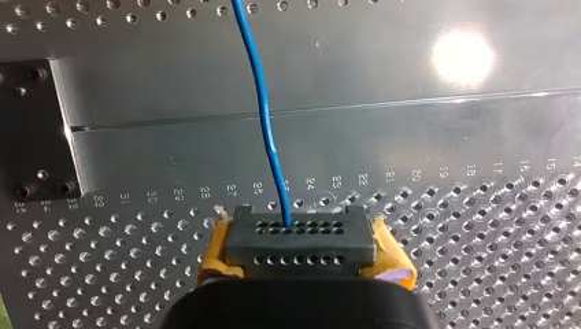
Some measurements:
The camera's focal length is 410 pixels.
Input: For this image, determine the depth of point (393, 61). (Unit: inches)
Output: 11.2 in.
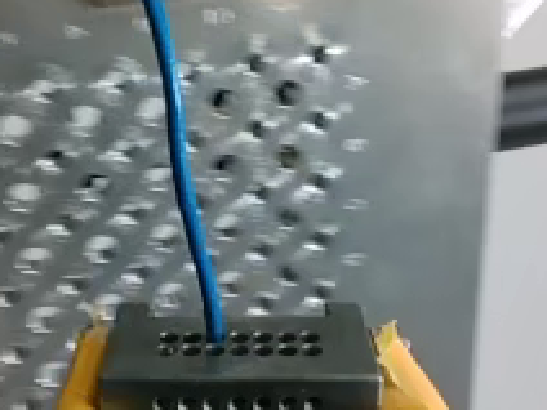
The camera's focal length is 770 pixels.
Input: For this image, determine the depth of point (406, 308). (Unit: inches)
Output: 10.9 in.
